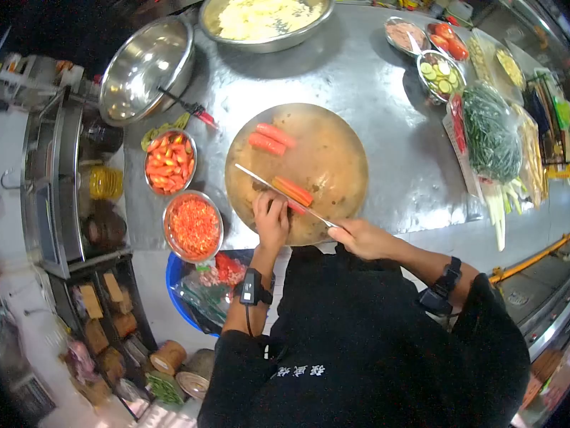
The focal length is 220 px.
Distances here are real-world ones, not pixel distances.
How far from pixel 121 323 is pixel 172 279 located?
0.928 meters

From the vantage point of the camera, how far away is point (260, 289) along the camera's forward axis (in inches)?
15.88

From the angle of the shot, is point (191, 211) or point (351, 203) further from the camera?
point (191, 211)

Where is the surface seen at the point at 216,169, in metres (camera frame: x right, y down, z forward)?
(-0.184, -0.117, 0.557)

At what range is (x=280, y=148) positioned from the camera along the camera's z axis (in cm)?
48.9

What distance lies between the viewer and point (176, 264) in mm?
854

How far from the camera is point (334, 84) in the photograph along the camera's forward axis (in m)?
0.504

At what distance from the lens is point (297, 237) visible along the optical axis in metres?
0.517

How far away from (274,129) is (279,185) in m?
0.135

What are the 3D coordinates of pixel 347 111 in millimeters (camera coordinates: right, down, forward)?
(160, -263, 505)

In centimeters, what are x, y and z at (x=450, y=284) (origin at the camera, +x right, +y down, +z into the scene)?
(26.6, 11.8, 26.6)

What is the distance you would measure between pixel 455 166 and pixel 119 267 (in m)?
1.807

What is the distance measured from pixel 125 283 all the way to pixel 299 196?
147.7cm

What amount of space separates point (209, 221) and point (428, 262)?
51.3cm

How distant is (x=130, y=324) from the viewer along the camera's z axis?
119.6 cm

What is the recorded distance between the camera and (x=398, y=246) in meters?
0.319

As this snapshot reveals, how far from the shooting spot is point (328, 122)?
18.90 inches

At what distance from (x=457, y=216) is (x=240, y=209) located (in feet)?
2.022

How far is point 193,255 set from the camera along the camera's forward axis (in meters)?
0.557
